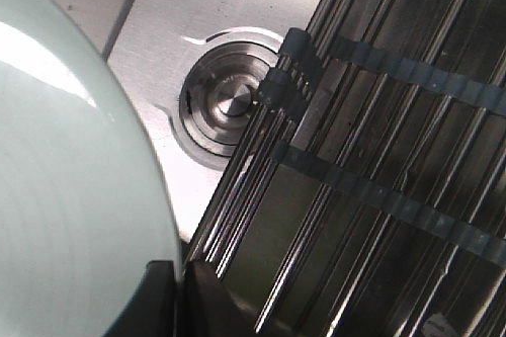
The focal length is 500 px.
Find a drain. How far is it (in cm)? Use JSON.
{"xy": [221, 84], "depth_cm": 49.2}
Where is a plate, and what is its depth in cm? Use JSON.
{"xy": [14, 211], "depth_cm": 14.1}
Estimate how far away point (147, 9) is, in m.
0.521
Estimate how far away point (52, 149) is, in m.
0.135
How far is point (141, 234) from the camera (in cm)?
12.8
